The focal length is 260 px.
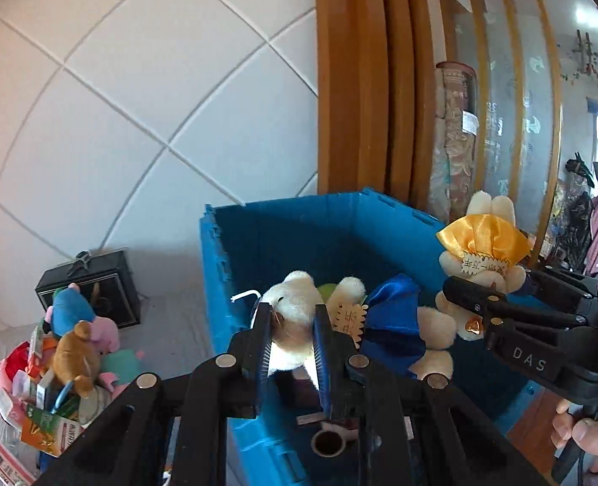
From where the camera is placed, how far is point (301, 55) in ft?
2.249

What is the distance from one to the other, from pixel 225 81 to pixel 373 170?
0.528m

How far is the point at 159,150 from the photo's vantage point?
61.3 centimetres

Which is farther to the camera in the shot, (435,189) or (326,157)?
(435,189)

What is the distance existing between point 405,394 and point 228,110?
0.771 metres

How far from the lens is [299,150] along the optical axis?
819mm

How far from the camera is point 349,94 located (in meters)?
0.689

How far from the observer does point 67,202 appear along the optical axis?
1.685ft

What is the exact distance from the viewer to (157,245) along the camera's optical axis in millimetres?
705

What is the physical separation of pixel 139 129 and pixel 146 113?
0.047 m

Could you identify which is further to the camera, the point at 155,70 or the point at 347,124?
the point at 347,124

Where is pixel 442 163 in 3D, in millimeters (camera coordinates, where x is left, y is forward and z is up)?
(-628, 974, 345)

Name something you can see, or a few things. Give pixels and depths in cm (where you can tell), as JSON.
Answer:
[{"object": "blue ribbon", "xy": [392, 325]}, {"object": "black box", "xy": [91, 289], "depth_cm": 51.6}, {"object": "yellow-ribbon rabbit", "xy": [485, 238]}, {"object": "open blue crate", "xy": [290, 230], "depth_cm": 64.7}]

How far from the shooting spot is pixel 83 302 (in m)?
0.425

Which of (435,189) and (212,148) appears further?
(435,189)

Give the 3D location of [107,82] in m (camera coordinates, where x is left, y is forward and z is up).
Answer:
(0.506, 0.453, 0.434)

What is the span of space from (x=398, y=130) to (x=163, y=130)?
0.736 meters

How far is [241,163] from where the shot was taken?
0.747 metres
